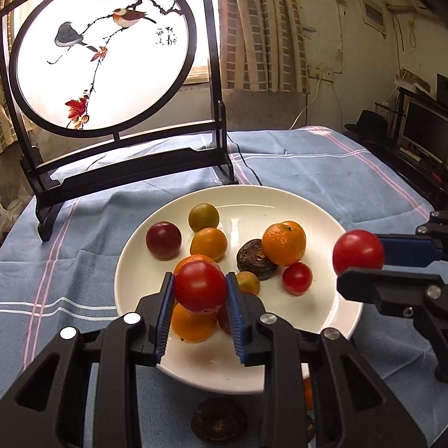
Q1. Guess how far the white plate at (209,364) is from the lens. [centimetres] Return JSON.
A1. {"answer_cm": 14.5}

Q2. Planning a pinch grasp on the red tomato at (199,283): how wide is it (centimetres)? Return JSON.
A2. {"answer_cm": 2.8}

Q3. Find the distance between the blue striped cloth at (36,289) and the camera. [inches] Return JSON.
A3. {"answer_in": 8.5}

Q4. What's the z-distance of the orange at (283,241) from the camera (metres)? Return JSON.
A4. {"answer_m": 0.177}

